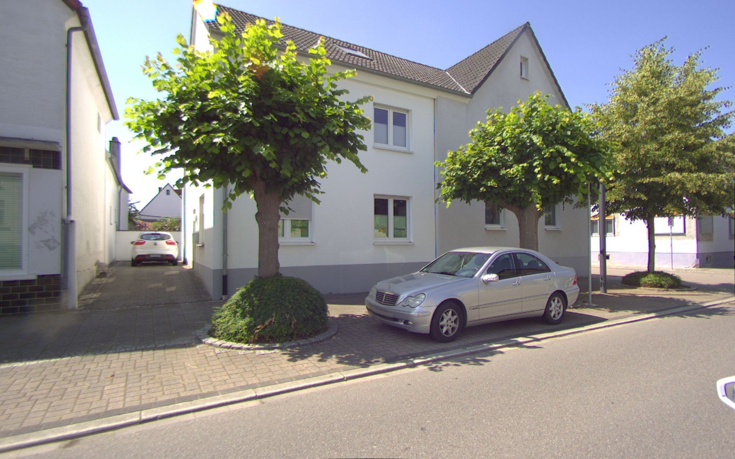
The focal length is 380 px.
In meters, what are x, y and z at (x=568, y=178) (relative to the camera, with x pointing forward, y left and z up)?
(9.89, -5.19, 1.35)

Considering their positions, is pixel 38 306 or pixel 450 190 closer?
pixel 38 306

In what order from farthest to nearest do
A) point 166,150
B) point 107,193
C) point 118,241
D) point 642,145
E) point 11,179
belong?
point 118,241, point 107,193, point 642,145, point 11,179, point 166,150

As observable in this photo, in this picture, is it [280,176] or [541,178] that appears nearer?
[280,176]

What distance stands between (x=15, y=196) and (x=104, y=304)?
2526 mm

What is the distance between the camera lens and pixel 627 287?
12182mm

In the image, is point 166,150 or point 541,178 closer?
point 166,150

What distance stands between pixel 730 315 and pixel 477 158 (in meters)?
6.03

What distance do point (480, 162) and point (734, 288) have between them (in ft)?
31.7

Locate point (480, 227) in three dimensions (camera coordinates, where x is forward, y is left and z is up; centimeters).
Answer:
(1349, -394, 15)

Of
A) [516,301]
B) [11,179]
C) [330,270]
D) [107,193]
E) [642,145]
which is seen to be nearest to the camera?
[516,301]

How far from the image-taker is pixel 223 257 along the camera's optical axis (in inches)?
357

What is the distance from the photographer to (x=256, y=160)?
5.85m

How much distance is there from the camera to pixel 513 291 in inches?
259

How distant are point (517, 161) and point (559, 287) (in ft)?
10.8

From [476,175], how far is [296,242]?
16.4 ft

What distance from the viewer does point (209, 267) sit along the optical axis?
30.3ft

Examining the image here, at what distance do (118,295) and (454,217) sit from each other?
9819 millimetres

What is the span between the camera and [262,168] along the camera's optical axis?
603 cm

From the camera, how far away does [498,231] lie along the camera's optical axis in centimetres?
1395

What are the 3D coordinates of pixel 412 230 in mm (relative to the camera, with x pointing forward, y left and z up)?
(12099, -1367, 49)

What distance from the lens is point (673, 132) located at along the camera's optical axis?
1176 centimetres

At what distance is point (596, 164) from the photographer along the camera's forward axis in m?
8.75
